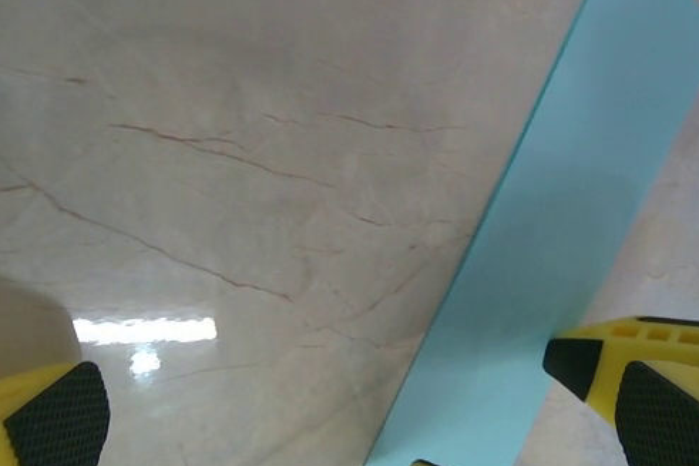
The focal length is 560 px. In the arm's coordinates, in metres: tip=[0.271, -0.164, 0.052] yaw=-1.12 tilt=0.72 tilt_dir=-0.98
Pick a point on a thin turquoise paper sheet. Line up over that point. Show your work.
Thin turquoise paper sheet: at (639, 49)
Going straight down, the gripper lands at: (247, 303)
Offset right in the image ≈ 0.157 m
Offset up in the image ≈ 0.038 m
Image right, in the arm's axes = (cos(yaw), sin(yaw)) = (cos(-1.12), sin(-1.12)) = (0.436, -0.900)
Image up, in the arm's axes = (-sin(yaw), cos(yaw)) = (0.900, 0.436)
Move = offset right × image right + offset up × image up = 0.157 × (0.436, -0.900) + 0.038 × (0.900, 0.436) = (0.103, -0.125) m
Goal = tip + move = (0.271, -0.164) + (0.103, -0.125) = (0.374, -0.289) m
Distance to move = √(0.103² + (-0.125)²) = 0.162 m
Lined up before the move (within 0.02 m)? 0.162 ≥ 0.02, so no
